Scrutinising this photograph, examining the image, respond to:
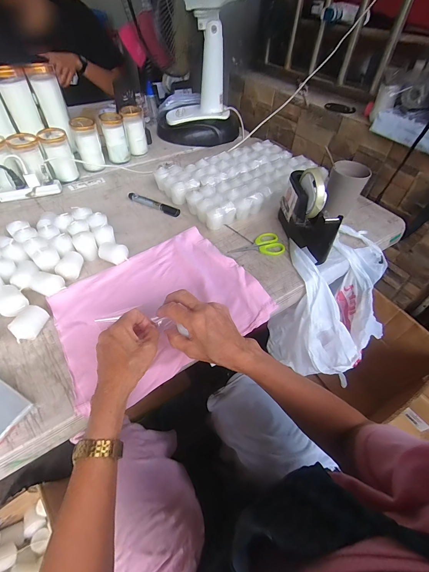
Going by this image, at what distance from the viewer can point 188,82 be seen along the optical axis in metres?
1.075

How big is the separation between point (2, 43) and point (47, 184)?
99.9 centimetres

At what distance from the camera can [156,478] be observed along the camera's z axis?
412mm

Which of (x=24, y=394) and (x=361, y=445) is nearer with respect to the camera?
(x=361, y=445)

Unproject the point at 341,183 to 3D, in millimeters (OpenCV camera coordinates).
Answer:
(276, -221, 584)

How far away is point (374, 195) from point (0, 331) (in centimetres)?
93.4

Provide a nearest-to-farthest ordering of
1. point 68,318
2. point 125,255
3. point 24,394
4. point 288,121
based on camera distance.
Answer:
point 24,394
point 68,318
point 125,255
point 288,121

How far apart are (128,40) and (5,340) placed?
3.794ft

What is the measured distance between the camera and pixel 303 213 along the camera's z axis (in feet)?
1.783

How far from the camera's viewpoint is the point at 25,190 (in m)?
0.647

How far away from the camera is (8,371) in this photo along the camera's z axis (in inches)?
14.86

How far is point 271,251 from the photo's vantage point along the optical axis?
1.845 ft

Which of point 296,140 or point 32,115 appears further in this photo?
point 296,140

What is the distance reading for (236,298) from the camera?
47.0 centimetres

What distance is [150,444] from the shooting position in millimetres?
463

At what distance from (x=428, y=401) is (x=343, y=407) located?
68.7cm

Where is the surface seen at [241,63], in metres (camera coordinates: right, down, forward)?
(0.111, -0.909, 1.103)

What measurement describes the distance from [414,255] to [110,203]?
0.806 metres

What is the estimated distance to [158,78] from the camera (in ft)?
3.623

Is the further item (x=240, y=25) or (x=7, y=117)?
(x=240, y=25)

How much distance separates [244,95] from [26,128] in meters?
0.786

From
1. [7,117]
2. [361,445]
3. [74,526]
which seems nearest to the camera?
[74,526]

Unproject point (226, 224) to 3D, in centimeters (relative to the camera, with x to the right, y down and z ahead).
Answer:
(2.7, -13.9, 61.1)
